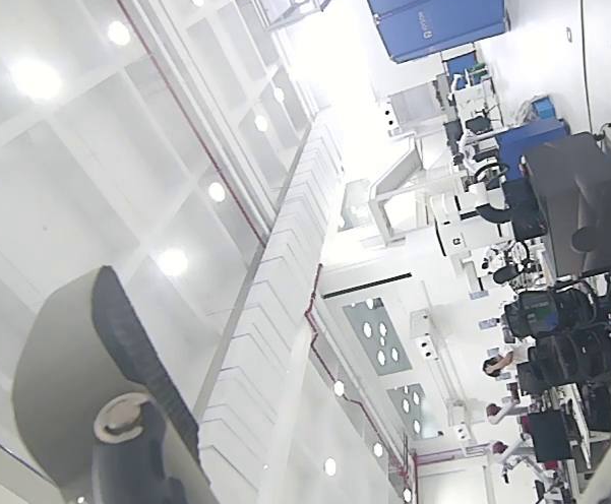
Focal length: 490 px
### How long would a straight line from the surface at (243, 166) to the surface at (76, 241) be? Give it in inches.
103.1 inches

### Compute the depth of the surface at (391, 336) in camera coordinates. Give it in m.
7.390 meters

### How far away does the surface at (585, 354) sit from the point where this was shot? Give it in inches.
131.7 inches

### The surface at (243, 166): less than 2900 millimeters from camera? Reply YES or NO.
NO

